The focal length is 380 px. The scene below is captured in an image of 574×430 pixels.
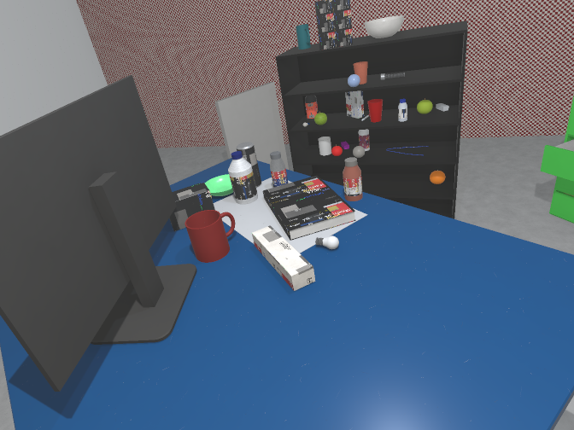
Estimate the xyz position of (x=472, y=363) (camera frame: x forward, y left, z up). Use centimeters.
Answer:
(55.2, -25.9, -20.8)

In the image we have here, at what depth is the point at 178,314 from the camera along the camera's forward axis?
714mm

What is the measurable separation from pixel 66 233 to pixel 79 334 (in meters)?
0.154

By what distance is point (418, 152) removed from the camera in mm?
2127

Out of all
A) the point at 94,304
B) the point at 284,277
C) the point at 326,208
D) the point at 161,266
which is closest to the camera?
the point at 94,304

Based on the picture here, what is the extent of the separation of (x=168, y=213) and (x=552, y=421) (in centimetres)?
77.7

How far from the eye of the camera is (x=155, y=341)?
0.665 metres

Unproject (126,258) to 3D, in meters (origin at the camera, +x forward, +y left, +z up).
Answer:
(0.677, 0.293, -0.079)

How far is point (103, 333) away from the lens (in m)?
0.692

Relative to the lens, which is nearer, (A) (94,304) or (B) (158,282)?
(A) (94,304)

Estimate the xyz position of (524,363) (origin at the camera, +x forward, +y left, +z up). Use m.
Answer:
(0.541, -0.321, -0.203)

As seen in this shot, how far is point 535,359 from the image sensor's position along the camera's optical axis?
0.544 m

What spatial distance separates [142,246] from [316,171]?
1.966 m

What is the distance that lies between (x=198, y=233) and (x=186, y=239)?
6.29 inches

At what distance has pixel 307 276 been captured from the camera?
0.732 m

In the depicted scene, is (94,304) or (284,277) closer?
(94,304)

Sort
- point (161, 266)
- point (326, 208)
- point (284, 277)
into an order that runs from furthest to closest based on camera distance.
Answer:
1. point (326, 208)
2. point (161, 266)
3. point (284, 277)

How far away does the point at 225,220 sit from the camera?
1.014 m

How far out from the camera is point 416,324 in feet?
2.046

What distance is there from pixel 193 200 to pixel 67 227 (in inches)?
17.84

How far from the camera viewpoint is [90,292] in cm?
58.6

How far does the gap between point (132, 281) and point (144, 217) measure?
0.144 m
